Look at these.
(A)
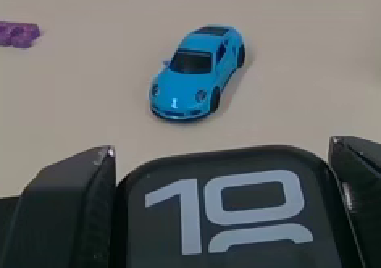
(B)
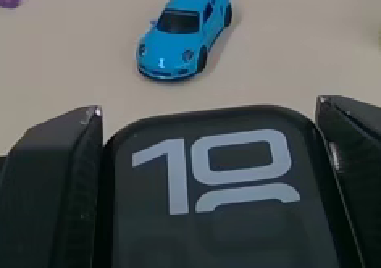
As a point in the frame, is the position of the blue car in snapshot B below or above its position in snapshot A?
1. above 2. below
1
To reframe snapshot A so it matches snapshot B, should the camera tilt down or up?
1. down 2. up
1
